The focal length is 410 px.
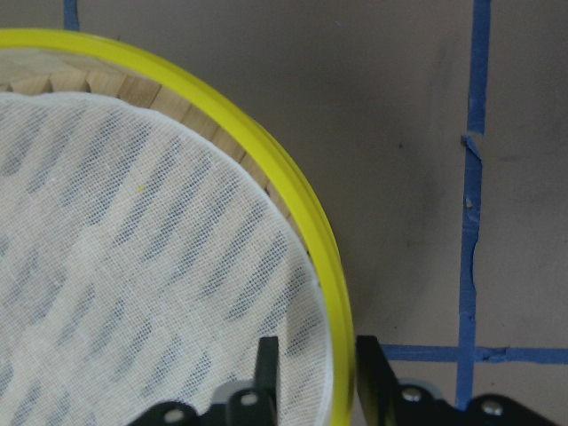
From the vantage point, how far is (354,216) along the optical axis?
0.248 metres

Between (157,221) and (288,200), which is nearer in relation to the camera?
(288,200)

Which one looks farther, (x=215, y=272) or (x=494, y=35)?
(x=494, y=35)

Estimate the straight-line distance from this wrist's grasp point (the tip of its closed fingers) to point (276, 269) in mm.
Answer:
40

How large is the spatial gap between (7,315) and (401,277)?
202 millimetres

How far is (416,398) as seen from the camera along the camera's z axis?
0.361 feet

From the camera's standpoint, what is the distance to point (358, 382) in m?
0.150

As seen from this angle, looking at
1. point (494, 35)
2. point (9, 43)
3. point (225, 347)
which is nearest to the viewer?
point (9, 43)

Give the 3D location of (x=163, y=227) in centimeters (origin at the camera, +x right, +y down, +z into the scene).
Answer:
(-5.0, 0.7, 16.3)

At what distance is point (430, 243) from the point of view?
0.247 m

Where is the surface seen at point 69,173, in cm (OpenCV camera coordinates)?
(-8.7, -1.4, 16.1)

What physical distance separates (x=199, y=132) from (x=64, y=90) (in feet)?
0.180

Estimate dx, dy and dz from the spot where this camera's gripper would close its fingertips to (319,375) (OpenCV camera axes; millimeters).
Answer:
(1, 5, 0)

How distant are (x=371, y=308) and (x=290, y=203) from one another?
13.9cm

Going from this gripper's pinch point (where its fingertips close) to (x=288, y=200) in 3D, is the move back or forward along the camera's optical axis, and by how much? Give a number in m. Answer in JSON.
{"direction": "back", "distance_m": 0.022}

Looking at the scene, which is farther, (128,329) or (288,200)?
(128,329)

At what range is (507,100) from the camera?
0.778 feet

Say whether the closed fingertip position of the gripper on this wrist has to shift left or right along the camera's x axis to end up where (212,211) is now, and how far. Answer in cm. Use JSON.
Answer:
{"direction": "left", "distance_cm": 4.1}

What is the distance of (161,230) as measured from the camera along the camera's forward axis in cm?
16.3

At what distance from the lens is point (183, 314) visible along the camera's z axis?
168 millimetres

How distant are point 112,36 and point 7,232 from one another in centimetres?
14.0

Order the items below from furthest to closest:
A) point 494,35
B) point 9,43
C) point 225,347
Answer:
point 494,35
point 225,347
point 9,43

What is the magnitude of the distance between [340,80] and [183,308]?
0.513 ft

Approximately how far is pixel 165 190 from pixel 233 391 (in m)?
0.081

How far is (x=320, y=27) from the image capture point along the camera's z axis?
0.786 feet

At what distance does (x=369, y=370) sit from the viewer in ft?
0.436

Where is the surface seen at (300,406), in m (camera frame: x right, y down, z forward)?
(0.004, 0.079, 0.164)
